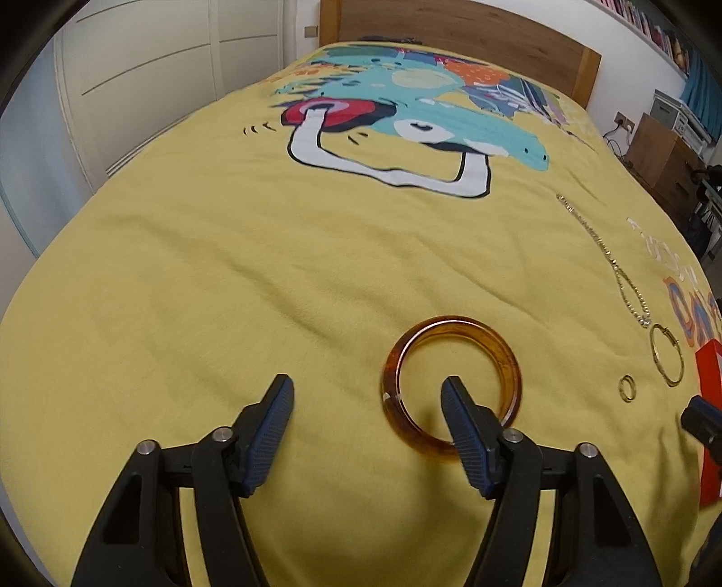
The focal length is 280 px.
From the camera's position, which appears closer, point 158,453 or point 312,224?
point 158,453

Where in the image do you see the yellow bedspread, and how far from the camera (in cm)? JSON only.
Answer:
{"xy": [225, 270], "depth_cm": 17.3}

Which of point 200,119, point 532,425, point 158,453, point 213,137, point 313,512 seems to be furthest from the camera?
point 200,119

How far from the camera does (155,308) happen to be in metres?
0.155

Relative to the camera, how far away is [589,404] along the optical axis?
12.9 cm

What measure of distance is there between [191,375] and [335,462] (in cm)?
9.3

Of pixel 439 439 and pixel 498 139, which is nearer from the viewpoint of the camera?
pixel 439 439

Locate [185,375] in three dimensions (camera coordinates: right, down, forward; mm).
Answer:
(-105, 39, 132)

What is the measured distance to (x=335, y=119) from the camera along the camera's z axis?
34.0cm

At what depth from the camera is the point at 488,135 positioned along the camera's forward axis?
14.10 inches

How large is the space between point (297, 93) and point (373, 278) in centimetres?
54.4

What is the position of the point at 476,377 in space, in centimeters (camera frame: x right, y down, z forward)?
(6.0, 3.8, 14.0)

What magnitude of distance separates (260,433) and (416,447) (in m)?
0.079

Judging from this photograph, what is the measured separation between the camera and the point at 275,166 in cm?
25.6

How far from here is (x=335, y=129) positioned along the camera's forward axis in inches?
12.38

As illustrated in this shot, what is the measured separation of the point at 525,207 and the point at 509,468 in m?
0.259

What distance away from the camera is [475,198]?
234 mm

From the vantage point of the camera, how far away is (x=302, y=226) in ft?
0.651

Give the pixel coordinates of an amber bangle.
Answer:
[511, 372]
